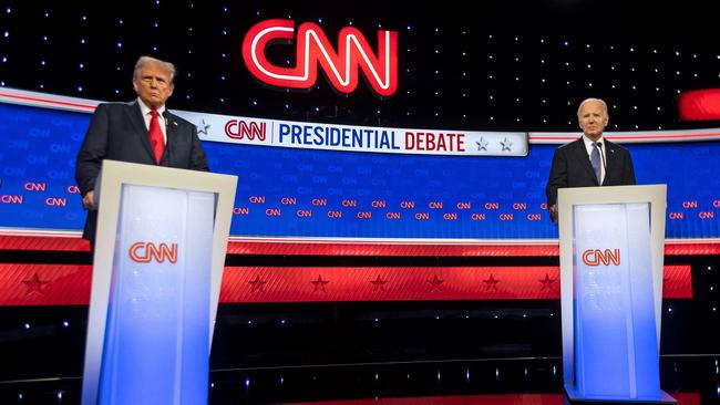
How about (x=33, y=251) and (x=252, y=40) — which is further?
(x=252, y=40)

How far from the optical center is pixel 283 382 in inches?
156

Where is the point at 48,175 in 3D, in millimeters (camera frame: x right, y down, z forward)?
(-2398, -209, 4352)

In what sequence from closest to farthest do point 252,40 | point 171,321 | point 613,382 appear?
point 171,321, point 613,382, point 252,40

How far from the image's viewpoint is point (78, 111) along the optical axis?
4.51m

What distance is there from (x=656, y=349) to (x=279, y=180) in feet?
11.4

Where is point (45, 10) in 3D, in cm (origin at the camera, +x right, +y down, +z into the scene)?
(-247, -151, 445)

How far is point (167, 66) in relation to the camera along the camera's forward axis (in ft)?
7.33

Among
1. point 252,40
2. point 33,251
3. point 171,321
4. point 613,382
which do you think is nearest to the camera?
point 171,321

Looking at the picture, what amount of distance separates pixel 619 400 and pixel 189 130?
7.02 feet

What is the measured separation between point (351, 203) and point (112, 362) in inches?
145

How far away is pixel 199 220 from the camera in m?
1.94

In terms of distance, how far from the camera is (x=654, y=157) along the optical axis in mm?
5652

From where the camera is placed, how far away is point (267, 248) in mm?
5004

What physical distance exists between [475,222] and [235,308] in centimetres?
241

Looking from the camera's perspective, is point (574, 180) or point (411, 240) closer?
point (574, 180)

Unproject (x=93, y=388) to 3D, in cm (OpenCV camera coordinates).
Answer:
(-81, 56, 171)

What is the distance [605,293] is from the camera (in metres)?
2.48

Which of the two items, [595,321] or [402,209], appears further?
[402,209]

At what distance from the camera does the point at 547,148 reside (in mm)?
5734

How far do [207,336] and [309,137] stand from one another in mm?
3484

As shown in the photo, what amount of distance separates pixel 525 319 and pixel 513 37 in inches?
115

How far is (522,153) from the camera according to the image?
5703mm
